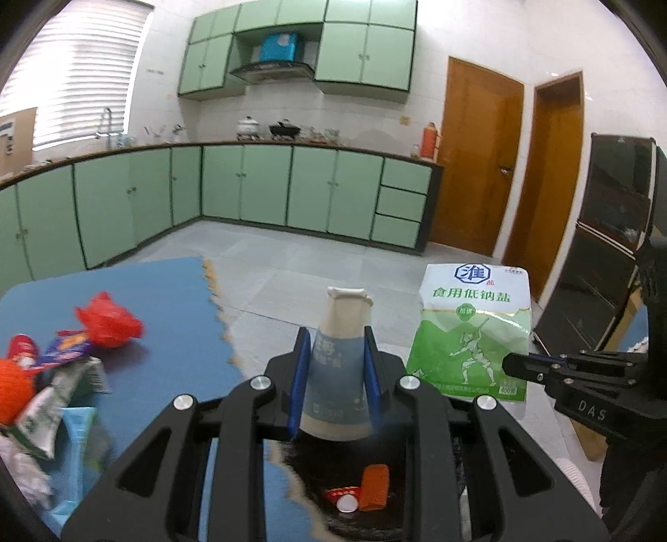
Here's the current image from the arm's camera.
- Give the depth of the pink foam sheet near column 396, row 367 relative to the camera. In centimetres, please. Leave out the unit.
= not in this picture
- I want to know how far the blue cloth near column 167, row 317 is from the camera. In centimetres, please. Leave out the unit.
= 27
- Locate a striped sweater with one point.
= can't see any striped sweater
